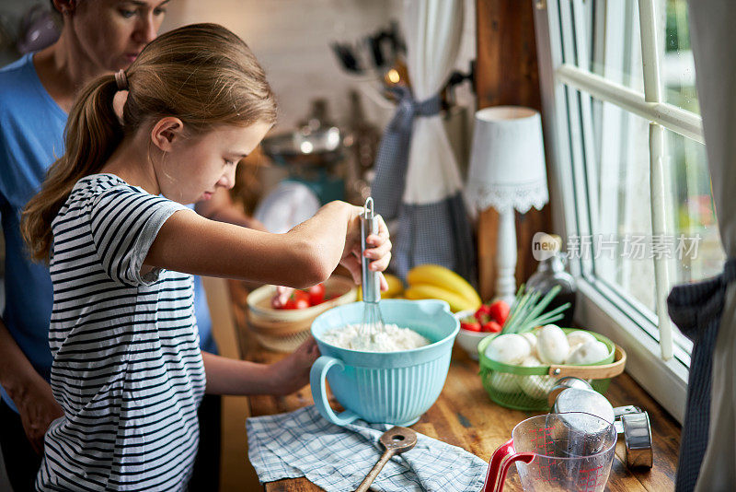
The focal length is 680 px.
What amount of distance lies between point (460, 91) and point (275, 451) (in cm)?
119

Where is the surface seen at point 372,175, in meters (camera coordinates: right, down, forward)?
(0.01, -0.23, 2.21)

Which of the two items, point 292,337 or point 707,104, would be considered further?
point 292,337

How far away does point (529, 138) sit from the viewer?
1.30 metres

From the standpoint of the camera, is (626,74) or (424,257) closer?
(626,74)

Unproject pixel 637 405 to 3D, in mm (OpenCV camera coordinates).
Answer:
(424, 252, 1071)

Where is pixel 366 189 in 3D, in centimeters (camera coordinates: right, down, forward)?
(0, -18, 216)

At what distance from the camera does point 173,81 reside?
34.5 inches

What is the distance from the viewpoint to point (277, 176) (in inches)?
104

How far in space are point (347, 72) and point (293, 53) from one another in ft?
1.53

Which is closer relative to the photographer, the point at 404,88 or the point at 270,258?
the point at 270,258

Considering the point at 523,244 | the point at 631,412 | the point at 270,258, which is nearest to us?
the point at 270,258

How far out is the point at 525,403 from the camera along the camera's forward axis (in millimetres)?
1089

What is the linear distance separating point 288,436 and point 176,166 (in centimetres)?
44

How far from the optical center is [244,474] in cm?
195

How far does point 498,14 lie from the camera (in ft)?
4.51

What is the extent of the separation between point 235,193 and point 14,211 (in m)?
1.43

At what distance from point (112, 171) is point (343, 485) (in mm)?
519

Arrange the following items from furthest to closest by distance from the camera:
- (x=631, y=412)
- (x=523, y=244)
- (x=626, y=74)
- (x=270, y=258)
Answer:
1. (x=523, y=244)
2. (x=626, y=74)
3. (x=631, y=412)
4. (x=270, y=258)

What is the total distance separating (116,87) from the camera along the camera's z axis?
96 cm

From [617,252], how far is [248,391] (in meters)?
0.77

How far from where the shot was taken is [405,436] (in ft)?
3.29

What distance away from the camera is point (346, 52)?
2480 millimetres
